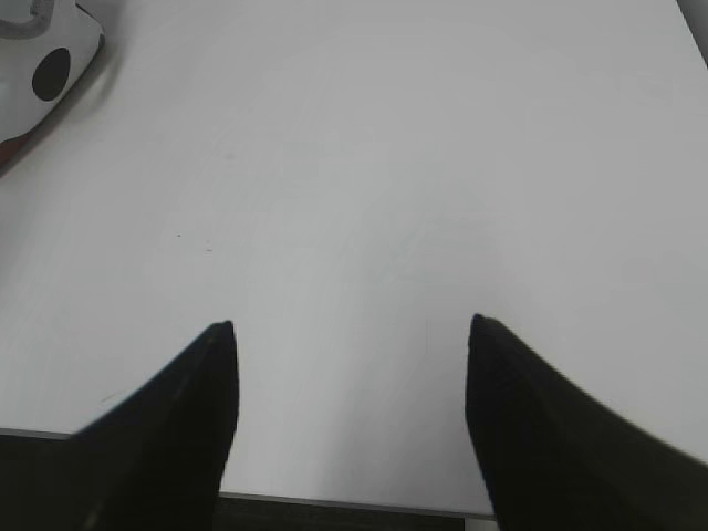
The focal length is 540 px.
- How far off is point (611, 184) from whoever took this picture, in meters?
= 0.436
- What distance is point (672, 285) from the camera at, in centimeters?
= 38.2
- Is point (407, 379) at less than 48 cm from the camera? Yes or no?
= yes
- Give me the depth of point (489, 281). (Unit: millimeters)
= 389
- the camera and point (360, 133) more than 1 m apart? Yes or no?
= no
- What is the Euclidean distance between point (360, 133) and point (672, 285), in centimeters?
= 26.9
